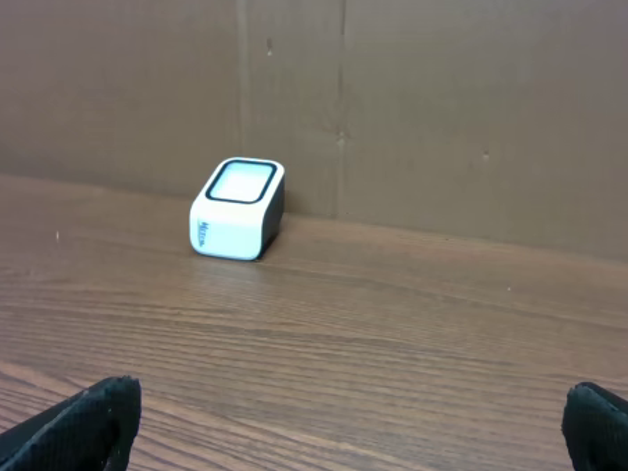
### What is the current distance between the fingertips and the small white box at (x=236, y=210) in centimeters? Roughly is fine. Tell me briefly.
45 cm from the fingertips.

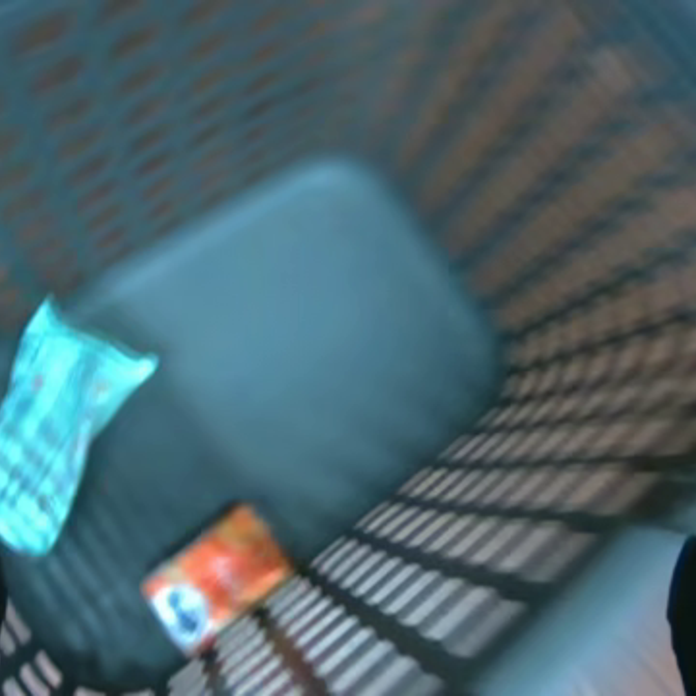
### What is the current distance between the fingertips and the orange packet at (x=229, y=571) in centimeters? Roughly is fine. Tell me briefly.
30 cm from the fingertips.

